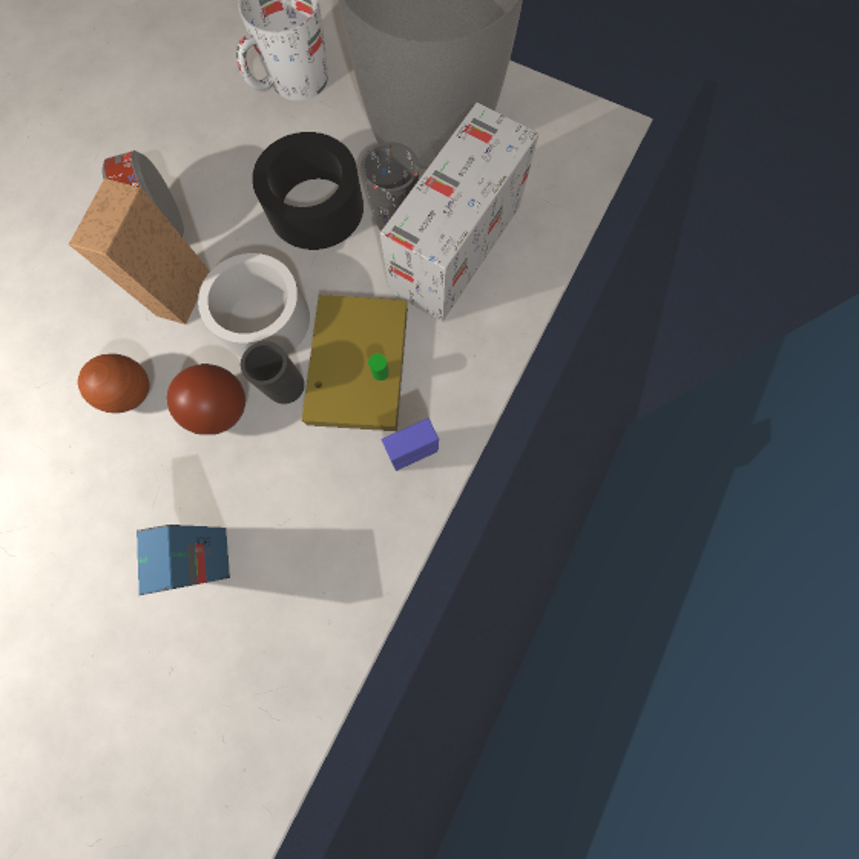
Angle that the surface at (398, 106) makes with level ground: 85 deg
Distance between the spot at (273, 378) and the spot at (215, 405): 6 centimetres
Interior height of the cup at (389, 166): 7 centimetres
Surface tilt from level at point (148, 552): 0 deg
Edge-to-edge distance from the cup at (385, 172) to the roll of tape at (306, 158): 1 centimetre
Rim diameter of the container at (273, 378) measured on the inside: 3 centimetres
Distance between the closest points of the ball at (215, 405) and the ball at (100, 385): 3 centimetres
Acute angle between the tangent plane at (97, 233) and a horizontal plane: 0 deg
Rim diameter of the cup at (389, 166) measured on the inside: 5 centimetres
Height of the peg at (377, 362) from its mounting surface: 3 centimetres
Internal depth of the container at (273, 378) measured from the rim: 6 centimetres
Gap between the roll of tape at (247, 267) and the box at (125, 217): 3 centimetres
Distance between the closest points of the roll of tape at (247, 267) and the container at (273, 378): 1 centimetre
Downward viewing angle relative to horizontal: 77 deg
